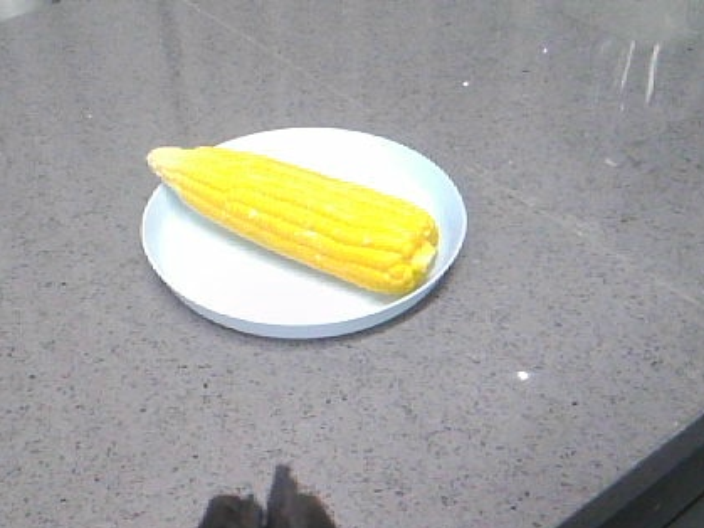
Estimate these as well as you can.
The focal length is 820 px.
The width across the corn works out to 47 millimeters.
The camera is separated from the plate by 448 millimeters.
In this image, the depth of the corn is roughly 418 millimeters.
